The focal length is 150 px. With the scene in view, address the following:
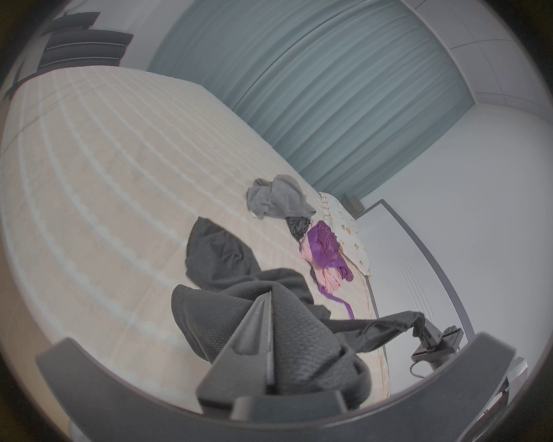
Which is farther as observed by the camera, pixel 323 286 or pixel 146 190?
pixel 323 286

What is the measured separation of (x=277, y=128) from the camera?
1.367 meters

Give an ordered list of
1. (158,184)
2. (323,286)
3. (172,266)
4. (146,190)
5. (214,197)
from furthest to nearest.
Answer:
(323,286)
(214,197)
(158,184)
(146,190)
(172,266)

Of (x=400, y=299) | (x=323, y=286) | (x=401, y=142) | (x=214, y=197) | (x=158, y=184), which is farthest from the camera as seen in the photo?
(x=401, y=142)

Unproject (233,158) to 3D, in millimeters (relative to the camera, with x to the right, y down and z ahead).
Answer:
(-171, -251, 566)

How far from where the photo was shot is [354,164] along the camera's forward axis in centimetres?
143.5

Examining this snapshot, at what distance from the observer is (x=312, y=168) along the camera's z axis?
1.543 metres

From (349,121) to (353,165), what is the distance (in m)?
0.465

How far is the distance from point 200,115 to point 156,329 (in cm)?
83.0

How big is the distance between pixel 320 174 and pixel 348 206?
0.458 metres

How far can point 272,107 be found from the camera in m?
1.261

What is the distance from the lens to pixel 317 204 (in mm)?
1069

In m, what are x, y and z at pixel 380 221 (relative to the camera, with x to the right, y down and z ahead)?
(0.883, 0.002, 1.105)

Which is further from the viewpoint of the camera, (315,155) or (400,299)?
(315,155)

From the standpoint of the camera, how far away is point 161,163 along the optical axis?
29.2 centimetres

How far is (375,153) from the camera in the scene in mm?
1317

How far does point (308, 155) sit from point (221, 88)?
1199mm

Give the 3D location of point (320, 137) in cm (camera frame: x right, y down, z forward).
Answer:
(44.9, -83.4, 134.7)

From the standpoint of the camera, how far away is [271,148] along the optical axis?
1.134 m

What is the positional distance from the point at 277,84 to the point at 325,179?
1123 millimetres

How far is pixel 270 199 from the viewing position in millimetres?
444

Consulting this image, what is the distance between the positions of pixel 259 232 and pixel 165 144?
371 mm

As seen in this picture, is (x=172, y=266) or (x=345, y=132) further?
(x=345, y=132)
